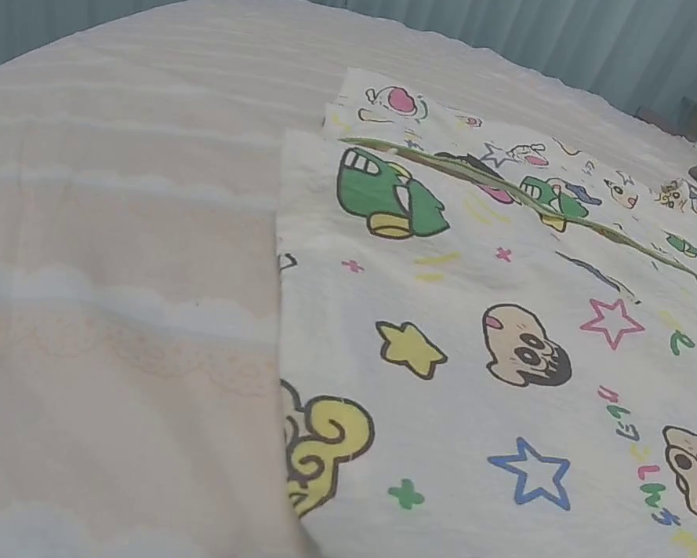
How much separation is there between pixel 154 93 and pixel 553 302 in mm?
322

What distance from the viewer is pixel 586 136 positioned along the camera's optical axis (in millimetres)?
546

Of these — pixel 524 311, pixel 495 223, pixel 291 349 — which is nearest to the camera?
pixel 291 349

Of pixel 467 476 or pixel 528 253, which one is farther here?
pixel 528 253

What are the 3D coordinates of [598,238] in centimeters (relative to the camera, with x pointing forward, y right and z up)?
(22.9, 15.5, 3.2)

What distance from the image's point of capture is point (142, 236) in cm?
16.5

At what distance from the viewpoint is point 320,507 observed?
86mm

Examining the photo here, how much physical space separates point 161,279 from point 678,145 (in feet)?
4.58

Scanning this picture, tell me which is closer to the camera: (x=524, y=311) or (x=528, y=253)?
(x=524, y=311)

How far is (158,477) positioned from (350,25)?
954mm

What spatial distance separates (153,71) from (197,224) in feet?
0.91

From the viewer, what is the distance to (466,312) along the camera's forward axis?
0.538ft

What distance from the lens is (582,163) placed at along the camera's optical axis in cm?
37.3

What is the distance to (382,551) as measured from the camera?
0.09 metres

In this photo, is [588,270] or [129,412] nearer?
[129,412]

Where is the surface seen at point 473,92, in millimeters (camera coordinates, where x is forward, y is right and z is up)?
(538, 158, 265)

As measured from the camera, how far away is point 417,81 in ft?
1.64

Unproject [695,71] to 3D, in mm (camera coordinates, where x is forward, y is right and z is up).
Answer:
(1358, 1451, 1060)

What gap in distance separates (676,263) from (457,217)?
19.6 cm

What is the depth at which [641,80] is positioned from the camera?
143.3cm

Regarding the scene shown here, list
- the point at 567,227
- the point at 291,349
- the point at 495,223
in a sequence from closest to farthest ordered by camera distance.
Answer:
the point at 291,349 < the point at 495,223 < the point at 567,227

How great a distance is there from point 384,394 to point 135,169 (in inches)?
6.92

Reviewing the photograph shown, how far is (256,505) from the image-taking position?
8.7 cm
